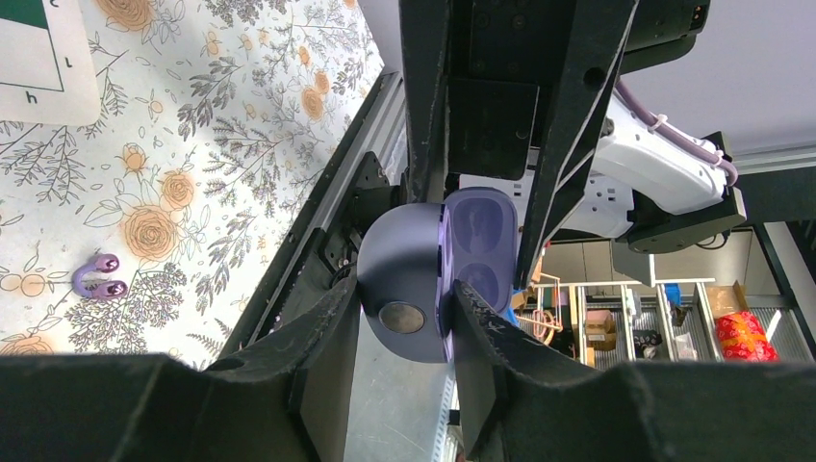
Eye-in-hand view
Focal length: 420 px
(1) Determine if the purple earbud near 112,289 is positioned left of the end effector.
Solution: Yep
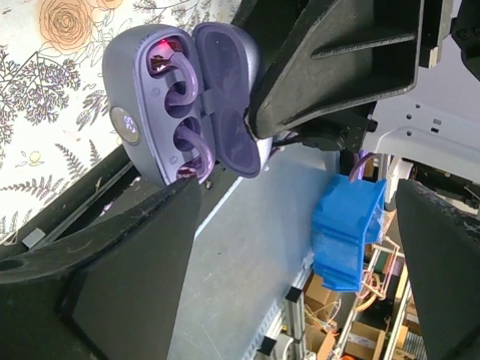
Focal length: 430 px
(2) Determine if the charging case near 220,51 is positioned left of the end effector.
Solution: Yep
